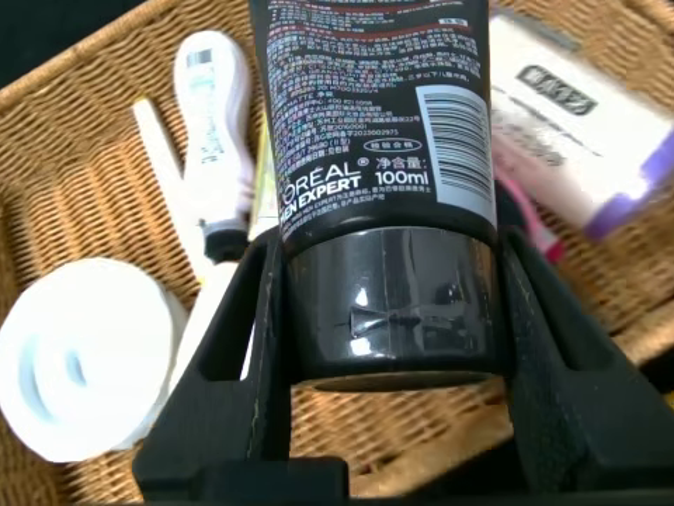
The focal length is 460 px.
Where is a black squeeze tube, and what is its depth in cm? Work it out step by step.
Position in the image: (374, 68)
Edges: (278, 198), (493, 184)
Span in pixels = √((493 − 278)² + (198 − 184)²) = 215 px
Actual span ≈ 5.0 cm
Distance = focal length × actual span / span in pixels = 460 × 5.0 / 215 = 10.7 cm
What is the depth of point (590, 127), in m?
0.192
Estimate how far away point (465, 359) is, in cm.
8.5
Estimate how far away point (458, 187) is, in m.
0.097
